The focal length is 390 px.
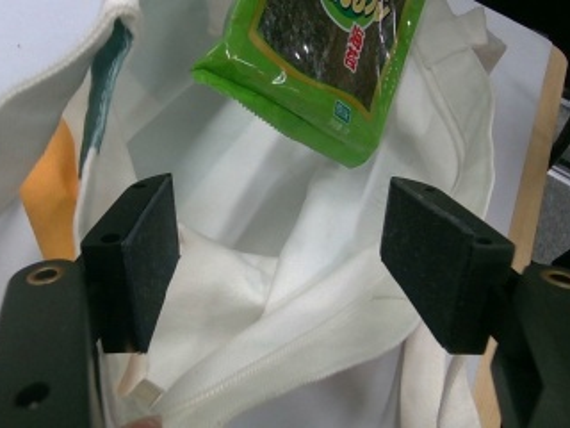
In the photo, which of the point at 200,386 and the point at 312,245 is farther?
the point at 312,245

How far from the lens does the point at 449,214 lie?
89 mm

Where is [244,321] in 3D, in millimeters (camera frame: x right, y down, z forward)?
(-17, 46, 165)

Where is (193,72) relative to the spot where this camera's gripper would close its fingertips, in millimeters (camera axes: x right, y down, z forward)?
(-30, -48, 33)

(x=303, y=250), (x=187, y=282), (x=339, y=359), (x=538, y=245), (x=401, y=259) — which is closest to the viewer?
(x=401, y=259)

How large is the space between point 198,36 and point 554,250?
127.0 cm

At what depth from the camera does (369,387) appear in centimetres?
21.7

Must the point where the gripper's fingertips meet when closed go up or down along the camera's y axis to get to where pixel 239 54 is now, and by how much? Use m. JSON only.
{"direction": "up", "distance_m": 0.054}

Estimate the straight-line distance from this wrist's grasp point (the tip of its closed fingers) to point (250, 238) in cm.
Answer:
13.0

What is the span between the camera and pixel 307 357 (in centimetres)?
13.1

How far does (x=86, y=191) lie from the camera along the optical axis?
0.321ft

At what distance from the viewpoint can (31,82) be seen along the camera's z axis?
0.104 m

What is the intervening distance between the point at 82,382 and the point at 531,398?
6.8 cm

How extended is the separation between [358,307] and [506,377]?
0.088m

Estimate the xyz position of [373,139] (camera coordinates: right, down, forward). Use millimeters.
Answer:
(44, -37, 197)

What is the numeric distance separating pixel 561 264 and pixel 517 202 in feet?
0.883

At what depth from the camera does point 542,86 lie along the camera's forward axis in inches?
15.92

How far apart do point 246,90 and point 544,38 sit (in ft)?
1.459

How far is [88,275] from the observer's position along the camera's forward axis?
72mm

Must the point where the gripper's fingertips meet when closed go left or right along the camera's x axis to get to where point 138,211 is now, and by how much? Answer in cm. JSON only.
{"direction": "left", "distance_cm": 2.9}

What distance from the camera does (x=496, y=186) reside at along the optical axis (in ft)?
1.042

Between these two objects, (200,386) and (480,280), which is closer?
(480,280)

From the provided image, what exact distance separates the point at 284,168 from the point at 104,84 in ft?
0.543

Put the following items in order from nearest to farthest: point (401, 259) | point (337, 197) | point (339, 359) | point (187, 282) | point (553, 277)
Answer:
1. point (553, 277)
2. point (401, 259)
3. point (339, 359)
4. point (187, 282)
5. point (337, 197)

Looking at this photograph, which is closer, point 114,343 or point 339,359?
point 114,343

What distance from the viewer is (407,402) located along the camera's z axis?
0.705 feet

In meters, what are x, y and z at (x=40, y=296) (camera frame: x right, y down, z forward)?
(-0.042, 0.014, 0.062)
